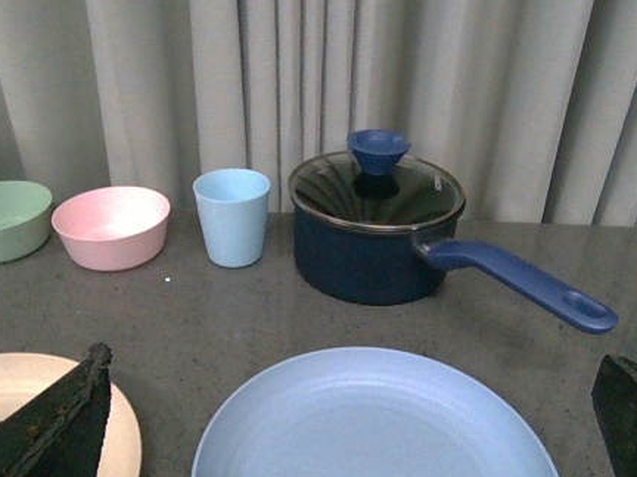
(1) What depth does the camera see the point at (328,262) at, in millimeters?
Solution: It's about 546 mm away.
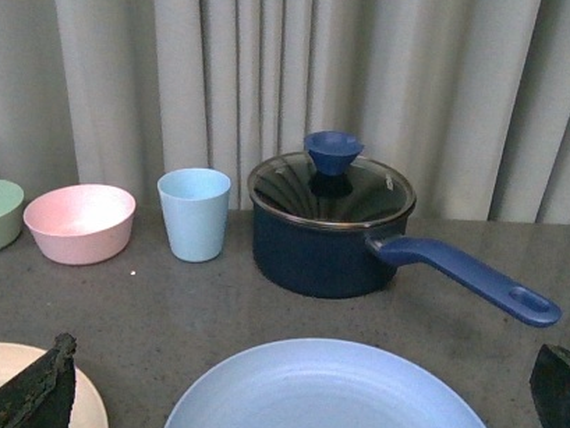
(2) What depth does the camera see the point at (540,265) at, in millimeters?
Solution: It's about 634 mm away.
